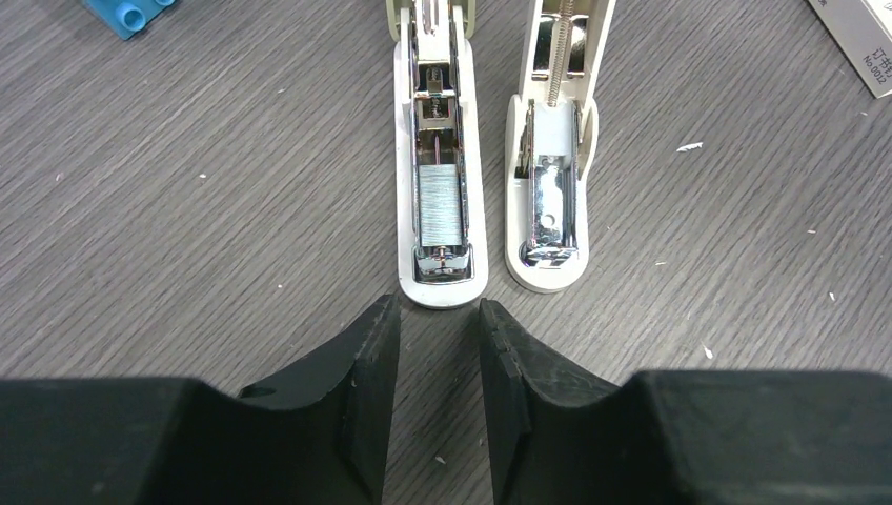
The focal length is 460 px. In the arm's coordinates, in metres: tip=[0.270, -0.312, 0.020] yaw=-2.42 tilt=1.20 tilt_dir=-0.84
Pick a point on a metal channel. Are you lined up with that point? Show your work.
Metal channel: at (439, 200)
Spot straight below the gripper: (436, 309)
Offset right in the picture: about 0.002 m
Offset up in the picture: about 0.029 m
Picture right, in the arm's axes = (cos(yaw), sin(yaw)) = (cos(-2.42), sin(-2.42)) = (-0.751, -0.661)
Picture up, in the arm's axes = (-sin(yaw), cos(yaw)) = (0.661, -0.751)
Move = offset right * picture right + offset up * picture up = 0.002 * (-0.751, -0.661) + 0.029 * (0.661, -0.751) = (0.018, -0.023) m
Target = tip + move = (0.270, -0.312) + (0.018, -0.023) = (0.288, -0.335) m
Length of the move = sqrt(0.018^2 + (-0.023)^2) = 0.029 m
Lined up (within 0.02 m)? 0.029 >= 0.02, so no
